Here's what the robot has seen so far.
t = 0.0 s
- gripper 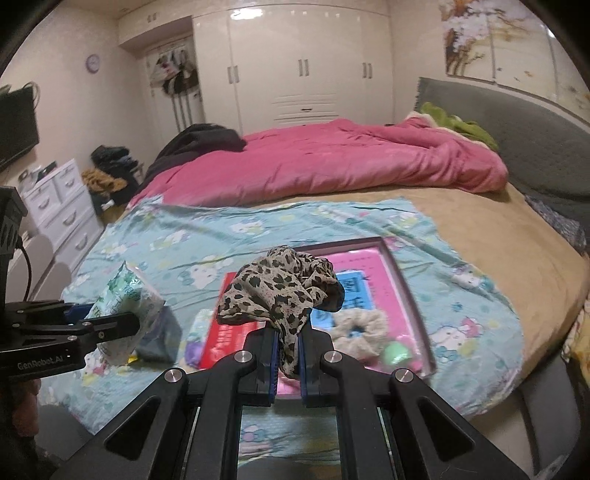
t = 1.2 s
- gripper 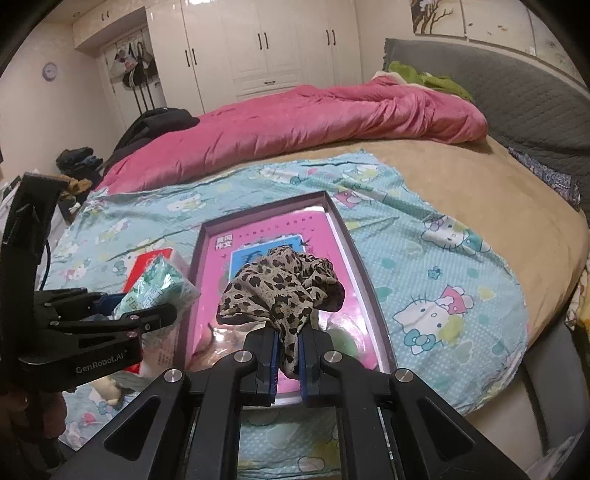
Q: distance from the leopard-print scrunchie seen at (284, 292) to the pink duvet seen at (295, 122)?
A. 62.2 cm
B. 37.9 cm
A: A
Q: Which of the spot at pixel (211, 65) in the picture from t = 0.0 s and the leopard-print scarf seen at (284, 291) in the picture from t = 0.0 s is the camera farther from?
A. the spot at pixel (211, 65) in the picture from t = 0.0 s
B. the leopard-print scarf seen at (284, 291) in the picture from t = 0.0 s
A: A
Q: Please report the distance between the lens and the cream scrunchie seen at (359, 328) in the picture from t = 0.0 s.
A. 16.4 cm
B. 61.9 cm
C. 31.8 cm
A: C
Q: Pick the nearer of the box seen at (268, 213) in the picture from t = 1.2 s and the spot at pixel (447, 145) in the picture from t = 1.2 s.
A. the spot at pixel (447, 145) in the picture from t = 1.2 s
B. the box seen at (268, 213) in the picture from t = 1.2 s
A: B
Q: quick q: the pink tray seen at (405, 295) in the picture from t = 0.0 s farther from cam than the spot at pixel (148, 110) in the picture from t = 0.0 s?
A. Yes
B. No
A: B
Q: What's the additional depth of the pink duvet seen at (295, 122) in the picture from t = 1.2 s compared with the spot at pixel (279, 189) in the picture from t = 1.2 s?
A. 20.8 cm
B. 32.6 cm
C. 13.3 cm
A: C
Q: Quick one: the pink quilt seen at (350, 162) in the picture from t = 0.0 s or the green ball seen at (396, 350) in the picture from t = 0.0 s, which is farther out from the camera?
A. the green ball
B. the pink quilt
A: B
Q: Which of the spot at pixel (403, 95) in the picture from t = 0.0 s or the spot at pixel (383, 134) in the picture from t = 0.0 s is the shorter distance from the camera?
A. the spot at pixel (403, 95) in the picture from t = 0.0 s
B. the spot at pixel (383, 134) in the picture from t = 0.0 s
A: B
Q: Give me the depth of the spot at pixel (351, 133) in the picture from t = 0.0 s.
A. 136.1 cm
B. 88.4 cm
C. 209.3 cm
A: A
